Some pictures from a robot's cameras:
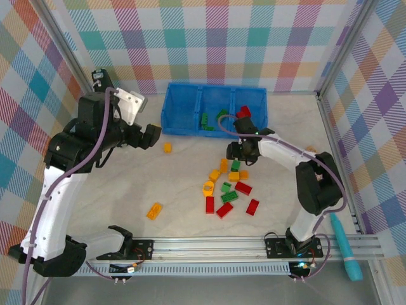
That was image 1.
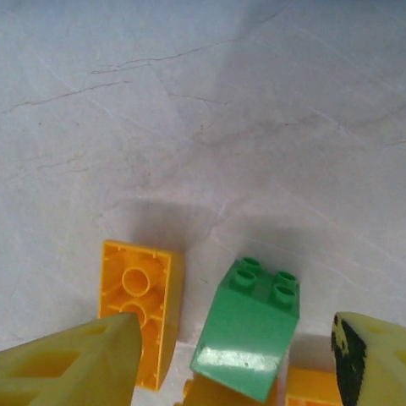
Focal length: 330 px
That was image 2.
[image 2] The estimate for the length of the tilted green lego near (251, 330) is 1.9 inches.
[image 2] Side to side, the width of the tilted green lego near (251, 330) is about 1.2 inches.
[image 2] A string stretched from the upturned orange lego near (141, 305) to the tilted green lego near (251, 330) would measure 2.0 inches.
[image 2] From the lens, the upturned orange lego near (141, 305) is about 5.6 inches away.
